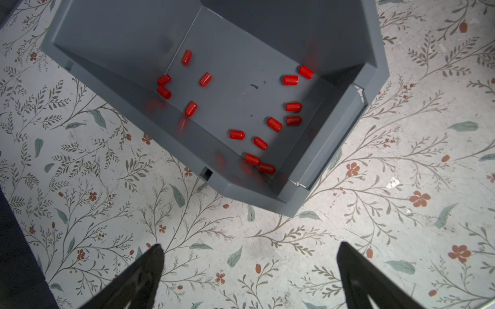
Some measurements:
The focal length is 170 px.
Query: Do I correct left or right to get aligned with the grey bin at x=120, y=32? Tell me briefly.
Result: left
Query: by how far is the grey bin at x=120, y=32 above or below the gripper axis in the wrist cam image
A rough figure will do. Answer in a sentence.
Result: The grey bin at x=120, y=32 is 11 cm up.
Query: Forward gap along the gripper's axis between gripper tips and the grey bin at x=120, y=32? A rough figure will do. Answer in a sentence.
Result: The grey bin at x=120, y=32 is 14 cm ahead.
